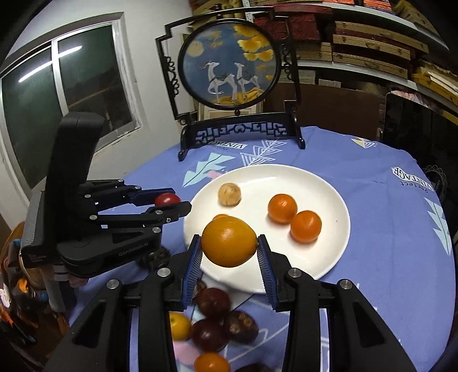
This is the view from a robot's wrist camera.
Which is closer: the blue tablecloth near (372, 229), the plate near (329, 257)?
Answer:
plate
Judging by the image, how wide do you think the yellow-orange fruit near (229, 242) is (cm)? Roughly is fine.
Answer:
4
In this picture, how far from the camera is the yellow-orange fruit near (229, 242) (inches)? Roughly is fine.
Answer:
4
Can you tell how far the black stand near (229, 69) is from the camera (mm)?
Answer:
415
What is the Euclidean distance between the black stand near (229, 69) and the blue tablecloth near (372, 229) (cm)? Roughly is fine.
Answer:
52
